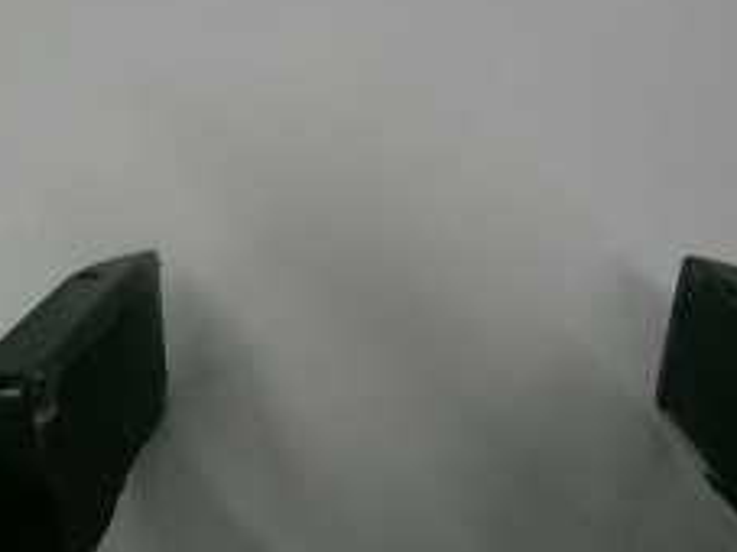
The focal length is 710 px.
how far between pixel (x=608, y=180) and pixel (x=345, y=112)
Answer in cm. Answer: Roughly 5.5 cm
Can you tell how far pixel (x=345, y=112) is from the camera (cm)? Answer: Roughly 14.5 cm
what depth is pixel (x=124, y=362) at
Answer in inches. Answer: Roughly 3.2 in
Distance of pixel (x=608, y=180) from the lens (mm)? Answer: Roughly 143 mm
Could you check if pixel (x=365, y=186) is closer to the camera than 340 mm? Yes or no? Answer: Yes
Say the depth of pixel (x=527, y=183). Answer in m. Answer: Roughly 0.141 m
